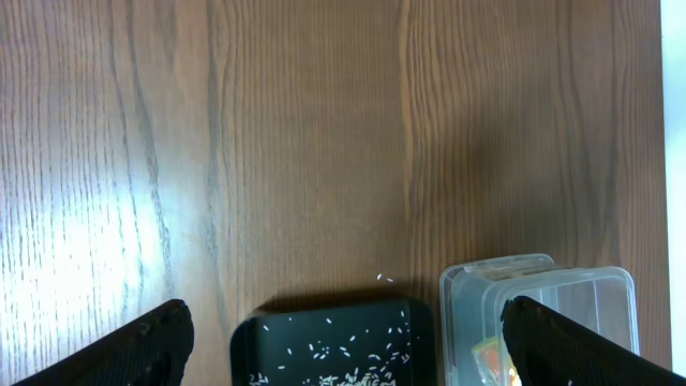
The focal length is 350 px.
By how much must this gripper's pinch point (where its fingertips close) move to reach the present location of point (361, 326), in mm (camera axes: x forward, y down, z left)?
(258, 101, -17)

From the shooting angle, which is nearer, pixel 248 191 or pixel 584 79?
pixel 248 191

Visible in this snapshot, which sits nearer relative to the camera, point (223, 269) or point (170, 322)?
point (170, 322)

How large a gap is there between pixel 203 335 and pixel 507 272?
0.31 meters

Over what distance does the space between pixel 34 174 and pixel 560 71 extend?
1.813 ft

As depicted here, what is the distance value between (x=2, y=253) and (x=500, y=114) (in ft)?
1.64

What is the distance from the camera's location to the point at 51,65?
0.31m

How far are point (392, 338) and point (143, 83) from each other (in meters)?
0.35

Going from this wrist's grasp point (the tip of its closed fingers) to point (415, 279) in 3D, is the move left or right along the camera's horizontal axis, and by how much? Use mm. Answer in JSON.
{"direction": "right", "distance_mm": 75}

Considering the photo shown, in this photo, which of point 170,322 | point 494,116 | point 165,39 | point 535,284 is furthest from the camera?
point 494,116

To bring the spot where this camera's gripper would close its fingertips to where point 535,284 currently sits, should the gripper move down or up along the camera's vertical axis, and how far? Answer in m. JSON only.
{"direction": "down", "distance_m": 0.043}

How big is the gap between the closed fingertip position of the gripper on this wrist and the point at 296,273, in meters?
0.26

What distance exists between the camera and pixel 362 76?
36.0cm

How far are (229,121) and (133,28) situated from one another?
4.72 inches

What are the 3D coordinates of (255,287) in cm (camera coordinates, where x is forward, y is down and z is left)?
(33.9, 9.2, 8.8)

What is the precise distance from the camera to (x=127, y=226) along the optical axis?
31.7cm

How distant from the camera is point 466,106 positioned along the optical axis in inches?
15.14

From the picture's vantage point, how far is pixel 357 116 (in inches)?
14.12

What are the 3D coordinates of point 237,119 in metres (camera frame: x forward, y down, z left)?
(0.335, -0.072, 0.104)

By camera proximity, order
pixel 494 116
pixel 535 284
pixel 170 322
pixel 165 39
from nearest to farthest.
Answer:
pixel 170 322 → pixel 535 284 → pixel 165 39 → pixel 494 116

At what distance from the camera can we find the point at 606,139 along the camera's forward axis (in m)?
0.42

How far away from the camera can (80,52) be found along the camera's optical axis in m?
0.31

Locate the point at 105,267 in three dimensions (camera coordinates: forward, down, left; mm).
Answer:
(313, 67, 218)

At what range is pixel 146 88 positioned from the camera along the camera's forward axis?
32.0cm

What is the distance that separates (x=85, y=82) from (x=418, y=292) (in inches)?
14.93

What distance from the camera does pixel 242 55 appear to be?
1.104ft

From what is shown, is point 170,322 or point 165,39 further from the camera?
point 165,39
